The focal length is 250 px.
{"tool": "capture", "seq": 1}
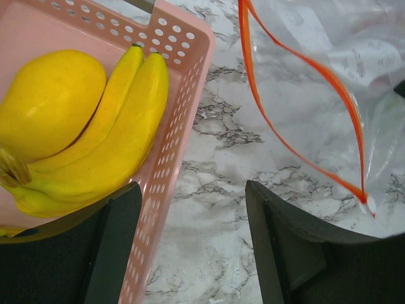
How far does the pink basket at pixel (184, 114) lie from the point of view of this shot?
23.5 cm
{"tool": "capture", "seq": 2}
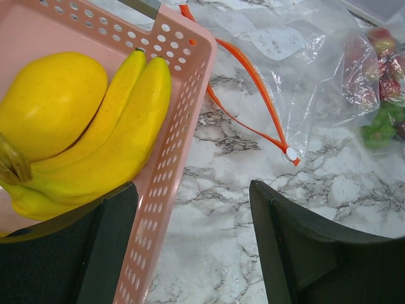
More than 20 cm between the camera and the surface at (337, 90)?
yes
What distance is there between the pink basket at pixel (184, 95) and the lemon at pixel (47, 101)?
13.3 cm
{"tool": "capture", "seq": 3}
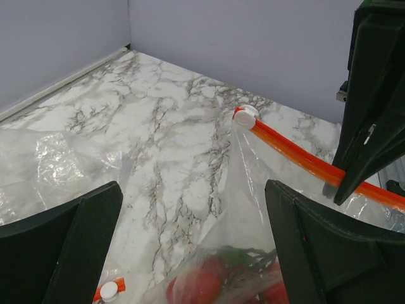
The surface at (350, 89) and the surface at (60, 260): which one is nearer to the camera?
the surface at (60, 260)
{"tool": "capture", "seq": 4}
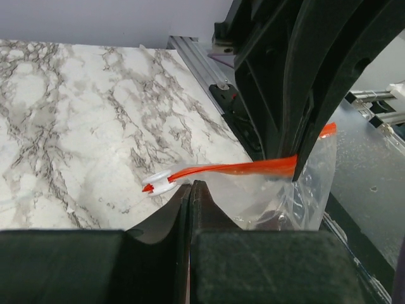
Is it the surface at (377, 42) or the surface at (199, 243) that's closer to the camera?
the surface at (199, 243)
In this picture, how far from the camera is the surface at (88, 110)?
41.2 cm
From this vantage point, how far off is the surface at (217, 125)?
50.0 cm
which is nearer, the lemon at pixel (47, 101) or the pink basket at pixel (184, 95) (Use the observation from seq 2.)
the lemon
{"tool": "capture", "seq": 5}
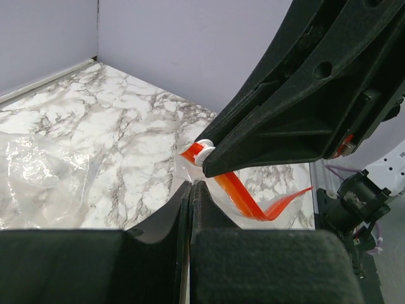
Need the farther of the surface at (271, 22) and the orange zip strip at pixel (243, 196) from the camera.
the surface at (271, 22)
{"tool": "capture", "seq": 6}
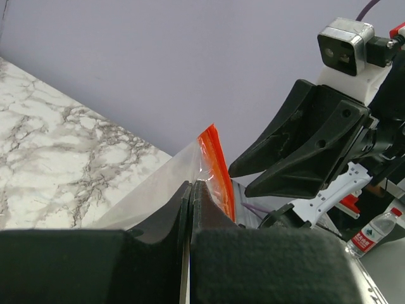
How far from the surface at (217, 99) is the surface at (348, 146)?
50.1 cm
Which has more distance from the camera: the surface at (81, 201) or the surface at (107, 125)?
the surface at (107, 125)
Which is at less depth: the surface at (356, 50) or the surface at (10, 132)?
the surface at (356, 50)
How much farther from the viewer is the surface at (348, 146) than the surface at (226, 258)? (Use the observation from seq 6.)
19.2 cm
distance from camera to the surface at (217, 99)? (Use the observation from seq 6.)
69.3 cm
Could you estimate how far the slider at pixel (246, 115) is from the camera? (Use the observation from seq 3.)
17.2 cm
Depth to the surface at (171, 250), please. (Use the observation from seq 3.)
34.1 cm
